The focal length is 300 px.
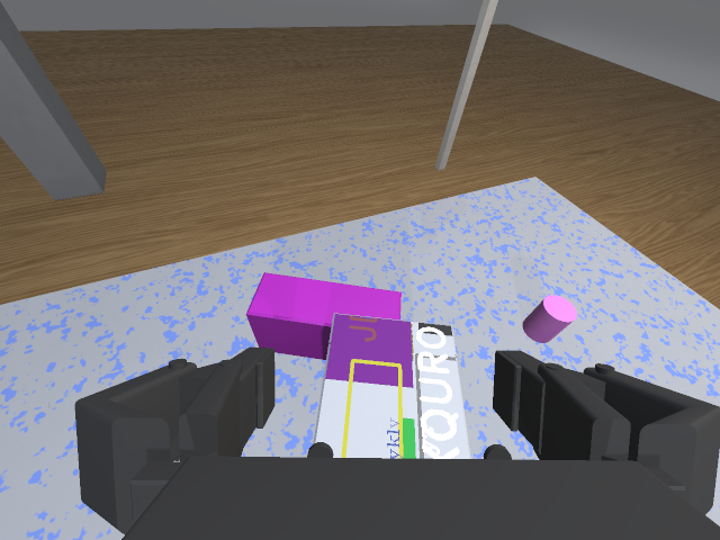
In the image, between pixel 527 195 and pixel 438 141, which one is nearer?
pixel 527 195

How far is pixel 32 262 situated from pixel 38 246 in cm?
8.5

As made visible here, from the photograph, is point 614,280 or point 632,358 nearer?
point 632,358

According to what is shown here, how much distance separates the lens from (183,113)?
1.990 meters

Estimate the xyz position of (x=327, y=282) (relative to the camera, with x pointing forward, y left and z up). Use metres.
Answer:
(0.182, 0.019, -0.008)

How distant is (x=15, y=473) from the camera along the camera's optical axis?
0.150m

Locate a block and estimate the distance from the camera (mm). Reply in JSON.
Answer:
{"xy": [309, 311], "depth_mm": 169}

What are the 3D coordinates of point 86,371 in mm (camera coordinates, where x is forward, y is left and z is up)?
(184, 166, -62)

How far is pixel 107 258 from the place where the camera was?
1166 mm

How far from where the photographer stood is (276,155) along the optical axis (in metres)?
1.734

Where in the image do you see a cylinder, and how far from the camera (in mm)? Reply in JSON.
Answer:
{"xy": [549, 318], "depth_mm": 202}

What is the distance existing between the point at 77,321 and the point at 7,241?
5.074ft

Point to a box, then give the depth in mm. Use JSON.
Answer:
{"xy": [392, 390], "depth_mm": 116}

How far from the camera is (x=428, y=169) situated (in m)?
1.761

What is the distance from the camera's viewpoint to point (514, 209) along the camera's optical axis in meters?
0.324

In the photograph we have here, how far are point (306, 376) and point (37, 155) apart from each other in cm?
170.3

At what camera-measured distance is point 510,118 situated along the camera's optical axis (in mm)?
2330

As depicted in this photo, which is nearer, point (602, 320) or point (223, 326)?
point (223, 326)

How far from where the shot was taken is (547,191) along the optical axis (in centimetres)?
35.2

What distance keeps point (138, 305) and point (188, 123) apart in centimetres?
214.8
